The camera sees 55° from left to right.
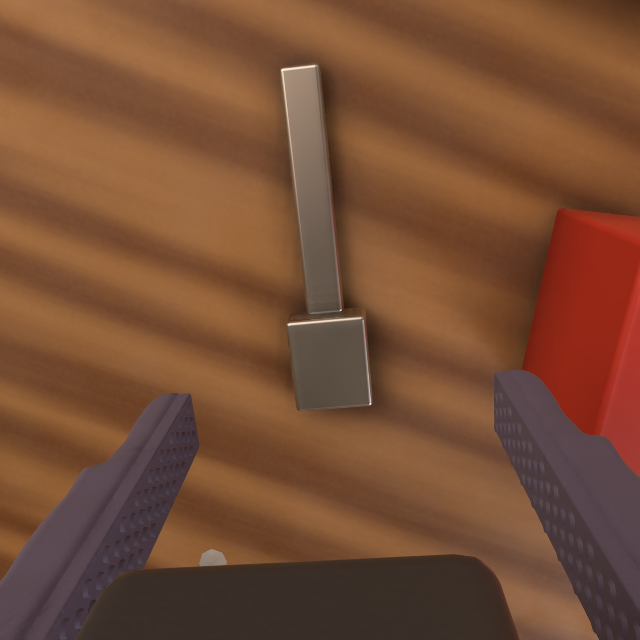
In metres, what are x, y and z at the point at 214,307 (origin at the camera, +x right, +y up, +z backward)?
(-0.047, 0.006, -0.272)

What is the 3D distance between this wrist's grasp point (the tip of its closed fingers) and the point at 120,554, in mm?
72

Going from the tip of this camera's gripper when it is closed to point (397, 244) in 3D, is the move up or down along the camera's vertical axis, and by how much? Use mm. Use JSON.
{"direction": "up", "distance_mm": 57}

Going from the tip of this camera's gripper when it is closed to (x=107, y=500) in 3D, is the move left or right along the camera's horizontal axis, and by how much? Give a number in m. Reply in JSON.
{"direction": "left", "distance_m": 0.047}

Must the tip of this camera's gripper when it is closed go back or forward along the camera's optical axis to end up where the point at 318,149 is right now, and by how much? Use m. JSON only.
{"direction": "forward", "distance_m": 0.074}

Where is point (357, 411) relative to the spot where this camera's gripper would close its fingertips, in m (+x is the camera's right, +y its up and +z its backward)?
(0.011, -0.018, -0.118)

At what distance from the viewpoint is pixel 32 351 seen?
0.925 ft

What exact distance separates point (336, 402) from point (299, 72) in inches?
5.33

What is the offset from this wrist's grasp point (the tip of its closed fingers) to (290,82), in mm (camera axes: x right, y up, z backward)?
(-17, 116, -67)

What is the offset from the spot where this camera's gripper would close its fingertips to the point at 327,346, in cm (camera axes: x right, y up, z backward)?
(-0.3, 1.3, -9.2)

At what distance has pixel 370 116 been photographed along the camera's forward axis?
9.62 inches

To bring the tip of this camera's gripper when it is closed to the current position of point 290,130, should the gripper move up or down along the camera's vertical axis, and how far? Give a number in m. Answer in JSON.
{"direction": "up", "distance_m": 0.099}

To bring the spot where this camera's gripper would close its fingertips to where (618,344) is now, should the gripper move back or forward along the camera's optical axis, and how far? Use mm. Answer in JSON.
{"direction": "forward", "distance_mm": 20}

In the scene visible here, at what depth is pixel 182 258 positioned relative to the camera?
266mm

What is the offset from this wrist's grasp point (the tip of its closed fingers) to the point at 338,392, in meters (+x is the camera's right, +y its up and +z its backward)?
(0.002, -0.007, -0.099)

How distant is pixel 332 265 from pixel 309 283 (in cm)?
1.2

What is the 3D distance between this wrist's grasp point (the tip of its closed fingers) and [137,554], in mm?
66

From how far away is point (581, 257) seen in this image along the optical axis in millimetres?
221

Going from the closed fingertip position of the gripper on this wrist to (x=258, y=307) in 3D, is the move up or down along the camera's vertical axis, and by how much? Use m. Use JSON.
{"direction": "up", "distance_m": 0.030}
